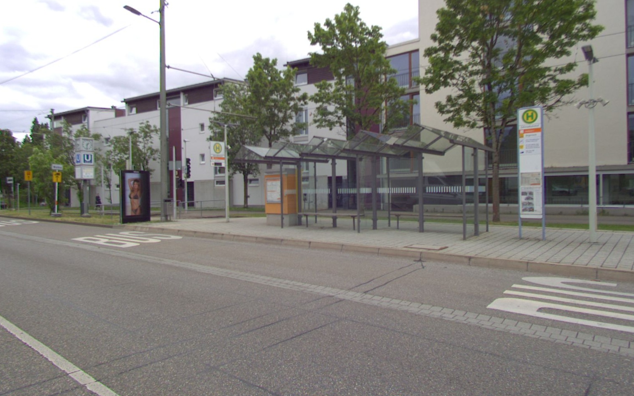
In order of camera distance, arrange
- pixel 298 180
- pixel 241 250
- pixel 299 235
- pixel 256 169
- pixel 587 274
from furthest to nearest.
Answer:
pixel 256 169, pixel 298 180, pixel 299 235, pixel 241 250, pixel 587 274

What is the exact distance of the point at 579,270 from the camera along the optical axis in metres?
7.06

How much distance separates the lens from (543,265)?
24.3 ft

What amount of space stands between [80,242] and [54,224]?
31.5 feet

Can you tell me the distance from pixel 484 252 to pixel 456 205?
16.5m

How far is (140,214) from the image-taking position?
1933 cm

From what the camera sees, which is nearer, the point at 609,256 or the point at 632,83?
the point at 609,256

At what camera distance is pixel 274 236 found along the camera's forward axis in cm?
1184

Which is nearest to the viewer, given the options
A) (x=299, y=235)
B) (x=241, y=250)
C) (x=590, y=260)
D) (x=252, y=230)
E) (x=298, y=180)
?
(x=590, y=260)

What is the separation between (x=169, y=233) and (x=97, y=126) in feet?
123

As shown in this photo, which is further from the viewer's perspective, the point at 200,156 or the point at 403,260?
the point at 200,156

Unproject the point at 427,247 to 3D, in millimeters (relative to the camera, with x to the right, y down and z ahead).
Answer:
(2358, 1043, 9113)

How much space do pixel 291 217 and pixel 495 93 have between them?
991 cm

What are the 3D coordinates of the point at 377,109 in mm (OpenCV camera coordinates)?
(3409, -4862, 23612)

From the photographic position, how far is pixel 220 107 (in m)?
30.9

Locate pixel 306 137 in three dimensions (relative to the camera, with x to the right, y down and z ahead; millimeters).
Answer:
(-844, -4492, 31421)

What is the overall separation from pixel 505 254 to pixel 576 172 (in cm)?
1572

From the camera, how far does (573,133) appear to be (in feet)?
71.4

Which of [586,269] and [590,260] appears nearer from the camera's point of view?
[586,269]

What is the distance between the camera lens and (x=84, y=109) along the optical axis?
45188 millimetres

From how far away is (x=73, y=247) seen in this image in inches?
485

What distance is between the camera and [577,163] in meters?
21.7

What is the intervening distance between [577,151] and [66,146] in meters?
45.5
